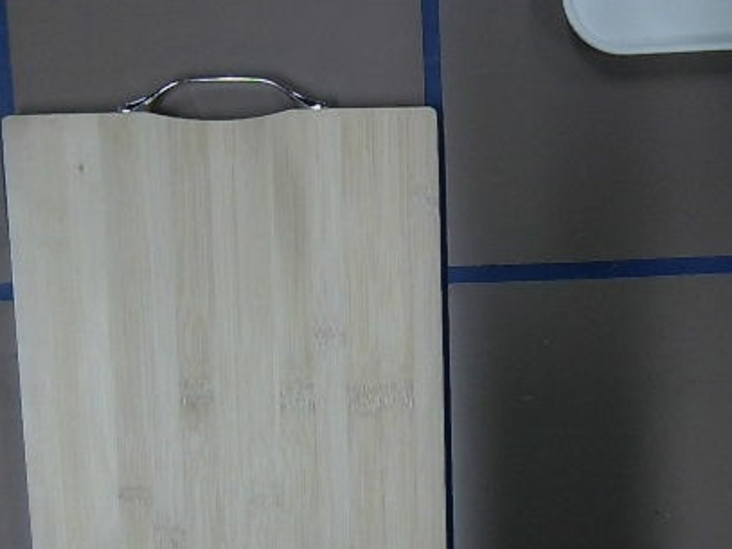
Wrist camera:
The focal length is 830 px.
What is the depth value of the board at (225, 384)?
Depth: 480 millimeters.
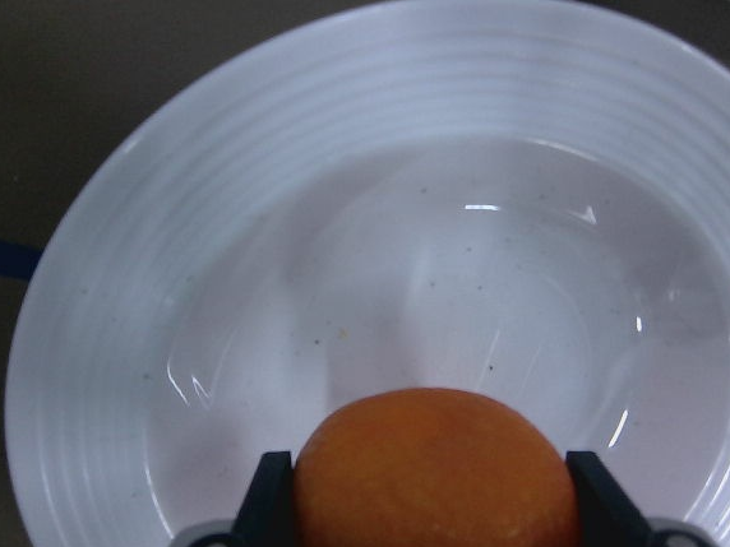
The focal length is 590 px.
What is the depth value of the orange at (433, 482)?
Depth: 123 millimeters.
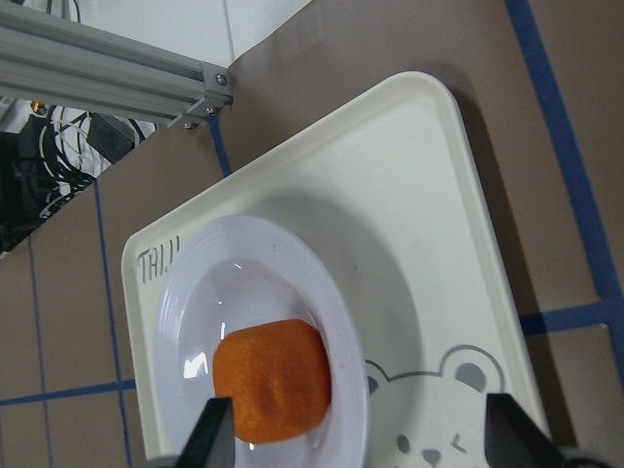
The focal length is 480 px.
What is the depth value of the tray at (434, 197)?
Depth: 266 millimeters.
